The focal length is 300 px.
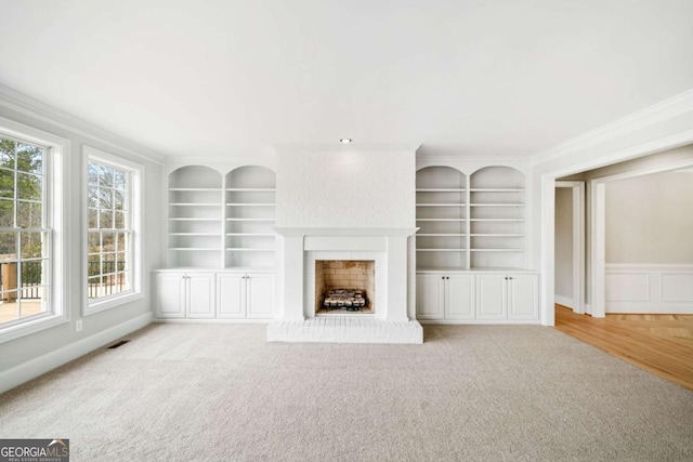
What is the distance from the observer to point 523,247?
4.95 m

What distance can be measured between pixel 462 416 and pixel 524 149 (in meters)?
3.72

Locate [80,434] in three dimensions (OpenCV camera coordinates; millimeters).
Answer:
(-1835, 1406, 2082)

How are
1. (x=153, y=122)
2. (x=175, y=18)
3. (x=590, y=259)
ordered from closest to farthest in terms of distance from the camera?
1. (x=175, y=18)
2. (x=153, y=122)
3. (x=590, y=259)

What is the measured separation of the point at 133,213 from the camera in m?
4.38

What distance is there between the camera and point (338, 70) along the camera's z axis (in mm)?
2221

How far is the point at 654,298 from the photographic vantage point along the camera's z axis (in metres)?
5.18

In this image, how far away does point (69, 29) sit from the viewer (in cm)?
177

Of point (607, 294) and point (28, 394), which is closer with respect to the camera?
point (28, 394)

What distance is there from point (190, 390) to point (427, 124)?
11.5ft

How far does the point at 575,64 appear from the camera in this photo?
2.11 metres

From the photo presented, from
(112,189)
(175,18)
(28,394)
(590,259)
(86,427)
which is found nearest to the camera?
(175,18)

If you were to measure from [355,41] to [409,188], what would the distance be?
2.54 meters

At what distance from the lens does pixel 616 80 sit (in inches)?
91.8

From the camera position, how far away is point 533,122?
3.27m

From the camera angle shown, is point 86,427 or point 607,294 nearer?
point 86,427

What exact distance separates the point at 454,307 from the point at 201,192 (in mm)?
4500

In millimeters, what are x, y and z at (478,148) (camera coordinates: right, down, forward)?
(1887, -1180, 4324)

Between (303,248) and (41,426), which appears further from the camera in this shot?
(303,248)

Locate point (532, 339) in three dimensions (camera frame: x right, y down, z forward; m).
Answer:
(2.42, 1.41, 3.94)

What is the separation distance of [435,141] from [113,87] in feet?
11.3

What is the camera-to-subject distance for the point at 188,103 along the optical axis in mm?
2803

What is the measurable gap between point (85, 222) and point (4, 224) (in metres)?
0.70
